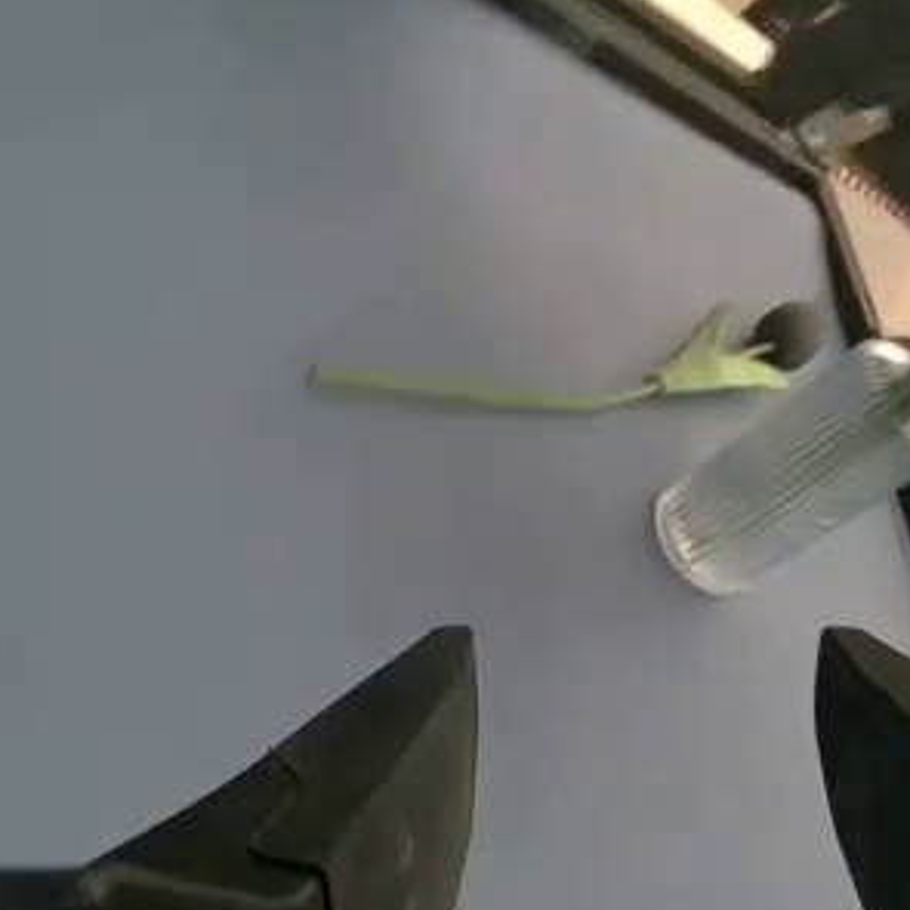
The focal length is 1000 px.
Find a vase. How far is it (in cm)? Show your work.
Pixel: (828, 455)
Edge pixels: (676, 566), (891, 405)
Apparent size = √((891 − 676)² + (566 − 405)²) = 269 px
Real size ≈ 10.7 cm
Distance = focal length × real size ÷ apparent size = 1000 × 10.7 ÷ 269 = 39.8 cm
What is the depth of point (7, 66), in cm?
30.0
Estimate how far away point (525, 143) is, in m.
0.477
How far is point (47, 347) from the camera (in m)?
0.272
